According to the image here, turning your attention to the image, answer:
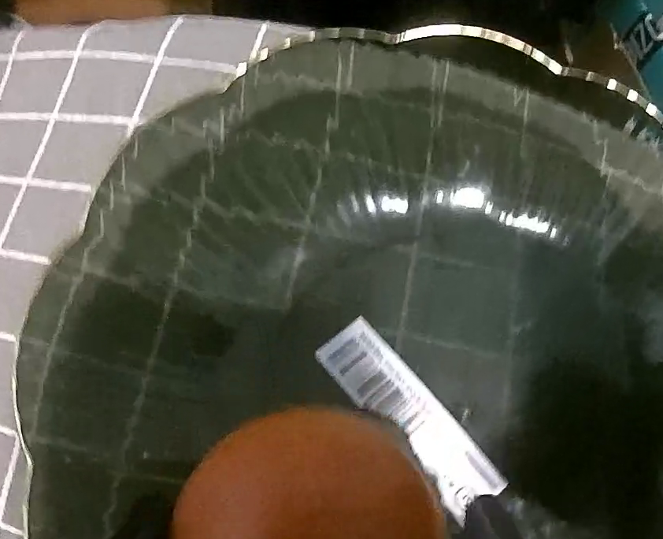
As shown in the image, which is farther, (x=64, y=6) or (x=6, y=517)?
(x=64, y=6)

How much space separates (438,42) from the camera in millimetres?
157

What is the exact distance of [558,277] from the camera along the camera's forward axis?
0.568 ft

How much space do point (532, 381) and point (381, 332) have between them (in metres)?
0.057

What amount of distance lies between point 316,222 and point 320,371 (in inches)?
2.17

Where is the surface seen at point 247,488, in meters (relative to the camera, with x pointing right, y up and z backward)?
(-0.017, -0.043, -0.088)

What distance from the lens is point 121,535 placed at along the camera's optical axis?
8.0 centimetres

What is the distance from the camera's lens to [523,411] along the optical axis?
0.494 ft

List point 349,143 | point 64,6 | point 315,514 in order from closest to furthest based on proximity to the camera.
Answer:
point 315,514 → point 349,143 → point 64,6

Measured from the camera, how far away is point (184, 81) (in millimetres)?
192

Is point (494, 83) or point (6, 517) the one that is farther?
point (494, 83)

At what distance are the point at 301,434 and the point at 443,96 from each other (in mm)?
136

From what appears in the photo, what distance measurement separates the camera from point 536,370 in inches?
6.22

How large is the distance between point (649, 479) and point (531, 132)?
13.7 centimetres

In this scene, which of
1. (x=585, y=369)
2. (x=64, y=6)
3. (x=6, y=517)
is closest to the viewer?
(x=6, y=517)

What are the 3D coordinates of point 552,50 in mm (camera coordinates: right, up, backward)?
(289, 307, -553)

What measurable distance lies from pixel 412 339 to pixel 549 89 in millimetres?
108

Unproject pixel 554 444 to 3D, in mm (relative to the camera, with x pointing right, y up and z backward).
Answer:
(78, -57, -146)

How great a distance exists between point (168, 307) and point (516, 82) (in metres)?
0.147

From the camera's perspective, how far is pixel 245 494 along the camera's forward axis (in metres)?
0.087

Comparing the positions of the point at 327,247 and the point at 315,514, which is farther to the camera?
the point at 327,247

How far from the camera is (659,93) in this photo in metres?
0.350

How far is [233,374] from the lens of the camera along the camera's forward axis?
150 millimetres
